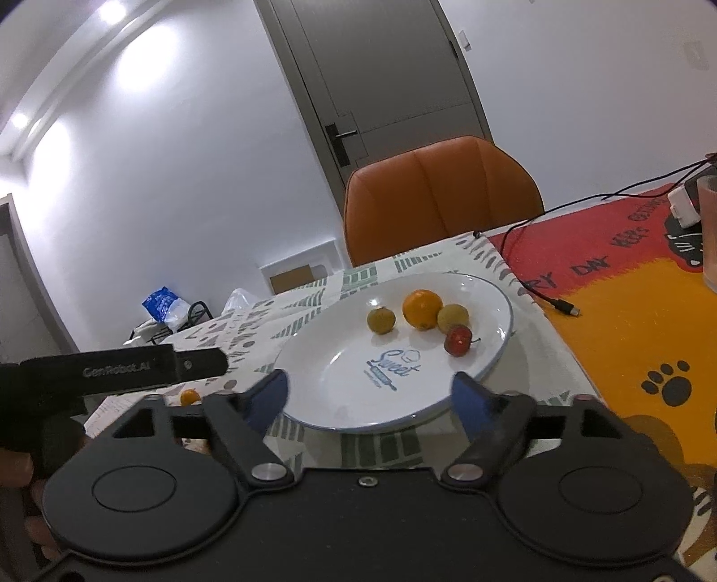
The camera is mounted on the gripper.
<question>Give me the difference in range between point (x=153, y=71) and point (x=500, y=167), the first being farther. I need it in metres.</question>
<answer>0.6</answer>
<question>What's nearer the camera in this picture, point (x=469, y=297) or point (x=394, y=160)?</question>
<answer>point (x=469, y=297)</answer>
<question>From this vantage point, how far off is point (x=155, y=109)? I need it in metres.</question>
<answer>1.5</answer>
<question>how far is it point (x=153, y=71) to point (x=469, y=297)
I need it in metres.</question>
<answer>2.2</answer>
